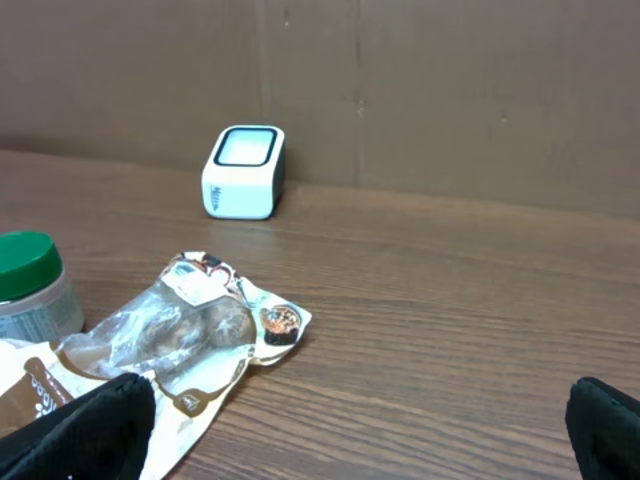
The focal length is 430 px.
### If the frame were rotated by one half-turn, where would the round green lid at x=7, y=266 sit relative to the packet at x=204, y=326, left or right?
right

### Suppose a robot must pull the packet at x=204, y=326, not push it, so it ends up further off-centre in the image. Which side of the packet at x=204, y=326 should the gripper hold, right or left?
left

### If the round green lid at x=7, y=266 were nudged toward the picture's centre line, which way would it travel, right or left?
right

